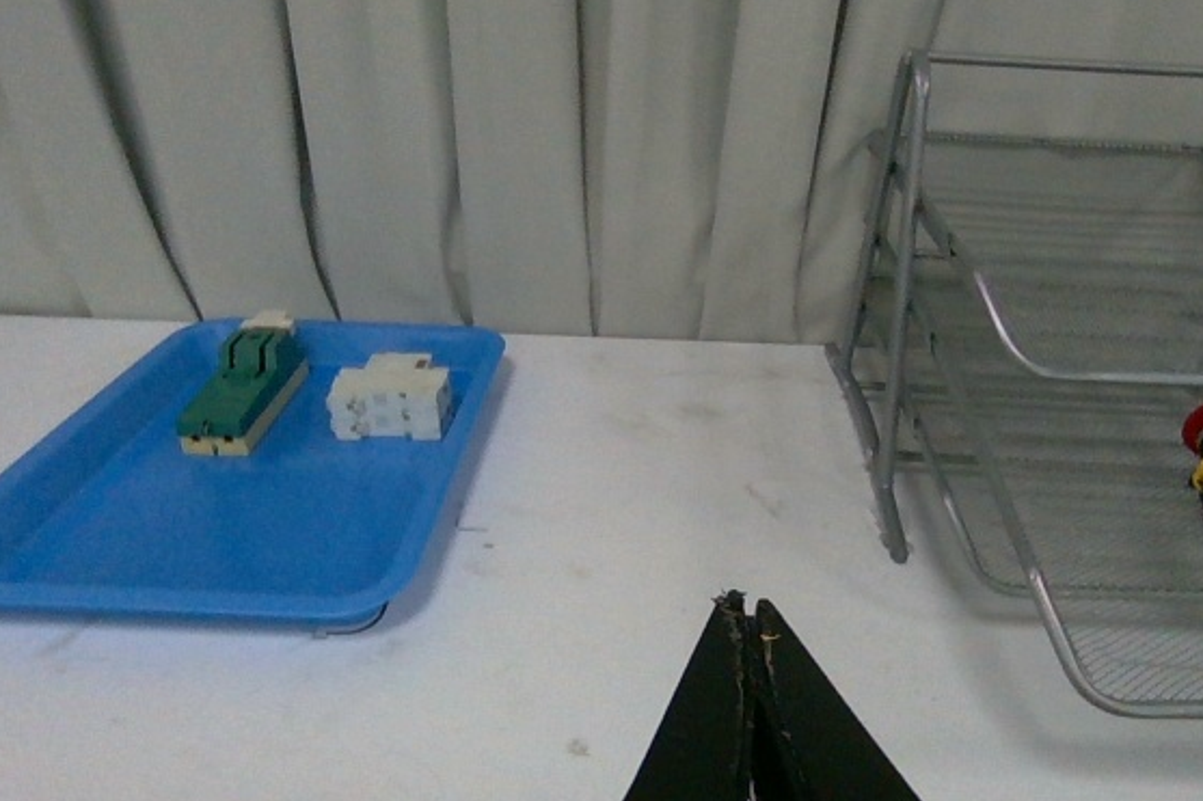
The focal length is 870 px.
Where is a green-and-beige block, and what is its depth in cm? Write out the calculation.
Position in the image: (240, 385)
Endpoints: (216, 370), (279, 412)
Apparent size = √((279 − 216)² + (412 − 370)²) = 76 px
Physical size ≈ 5.7 cm
Distance = focal length × physical size ÷ apparent size = 870 × 5.7 ÷ 76 = 65.2 cm
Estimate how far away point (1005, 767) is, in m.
0.388
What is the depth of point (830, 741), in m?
0.075
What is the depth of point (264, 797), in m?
0.363
